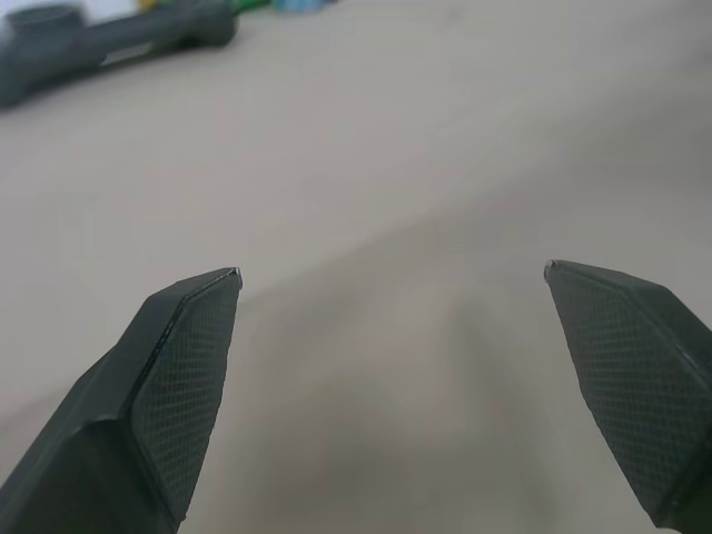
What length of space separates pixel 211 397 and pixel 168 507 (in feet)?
0.067

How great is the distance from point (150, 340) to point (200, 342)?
0.48 inches

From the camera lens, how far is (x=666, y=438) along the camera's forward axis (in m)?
0.063

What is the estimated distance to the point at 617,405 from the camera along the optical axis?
0.244 feet

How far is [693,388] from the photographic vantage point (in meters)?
0.059

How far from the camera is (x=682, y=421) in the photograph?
60mm

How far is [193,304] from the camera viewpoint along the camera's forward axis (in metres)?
0.073

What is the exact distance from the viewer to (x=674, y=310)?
67mm

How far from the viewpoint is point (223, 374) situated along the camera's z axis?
88 mm

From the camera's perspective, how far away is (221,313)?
0.285 ft

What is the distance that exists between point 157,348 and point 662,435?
7.5 centimetres

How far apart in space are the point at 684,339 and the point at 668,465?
1.8cm

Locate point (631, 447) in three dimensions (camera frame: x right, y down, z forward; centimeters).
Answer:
(4.5, 3.0, 7.1)

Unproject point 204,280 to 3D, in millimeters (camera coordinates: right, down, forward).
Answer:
(-29, 3, 84)

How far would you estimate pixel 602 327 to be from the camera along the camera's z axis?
3.12 inches

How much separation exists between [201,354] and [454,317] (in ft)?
0.263

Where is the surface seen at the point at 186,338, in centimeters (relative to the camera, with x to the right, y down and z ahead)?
(-2.7, 1.1, 7.0)
